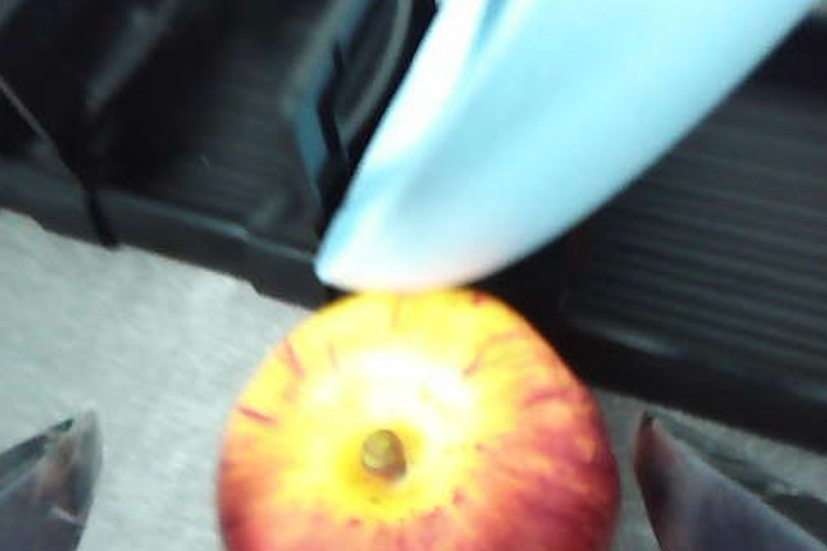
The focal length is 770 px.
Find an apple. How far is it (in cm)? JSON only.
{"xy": [418, 478], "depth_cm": 11.6}
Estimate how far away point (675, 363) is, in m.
0.163
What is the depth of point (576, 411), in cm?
11.9
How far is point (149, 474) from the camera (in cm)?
18.9
